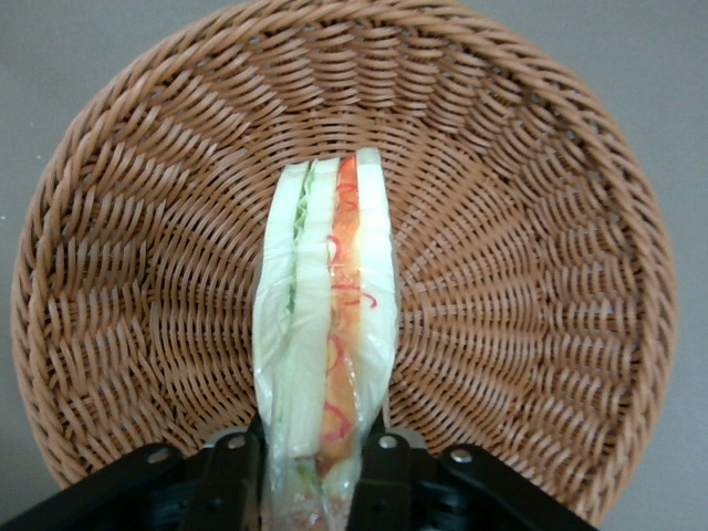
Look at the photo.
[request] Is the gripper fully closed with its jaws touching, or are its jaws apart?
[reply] The gripper's jaws are apart, with an item between them.
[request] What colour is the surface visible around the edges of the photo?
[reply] Plain grey
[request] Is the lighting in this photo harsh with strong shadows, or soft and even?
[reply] Soft and fairly even
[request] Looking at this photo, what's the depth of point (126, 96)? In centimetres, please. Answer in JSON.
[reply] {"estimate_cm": 17.7}
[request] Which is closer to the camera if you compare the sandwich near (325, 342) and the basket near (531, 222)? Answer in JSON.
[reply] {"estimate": "sandwich"}
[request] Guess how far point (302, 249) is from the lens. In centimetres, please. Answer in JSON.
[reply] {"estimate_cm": 15.2}
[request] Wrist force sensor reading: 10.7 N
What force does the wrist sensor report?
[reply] 10.7 N
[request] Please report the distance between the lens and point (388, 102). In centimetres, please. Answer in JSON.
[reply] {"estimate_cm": 21.7}
